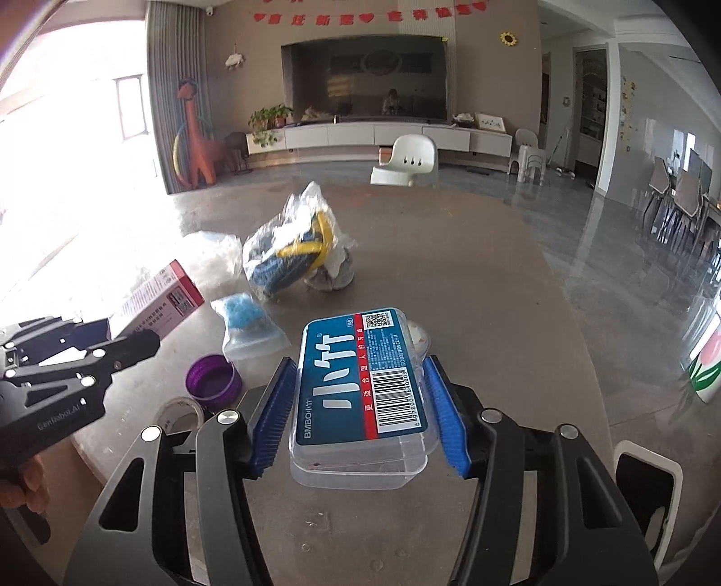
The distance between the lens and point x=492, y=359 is 20.9 centimeters.
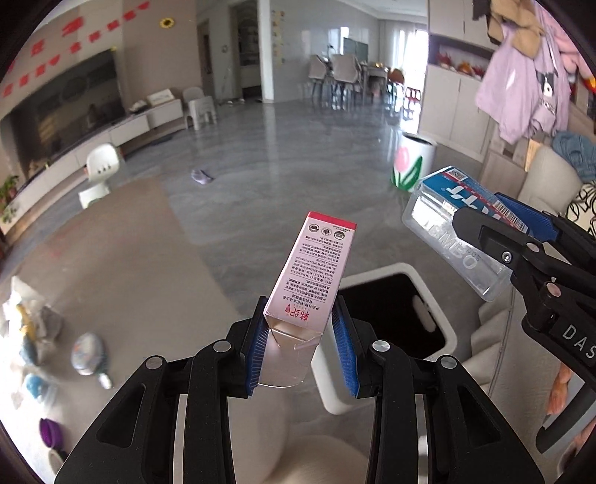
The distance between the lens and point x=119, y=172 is 103.5 centimeters.
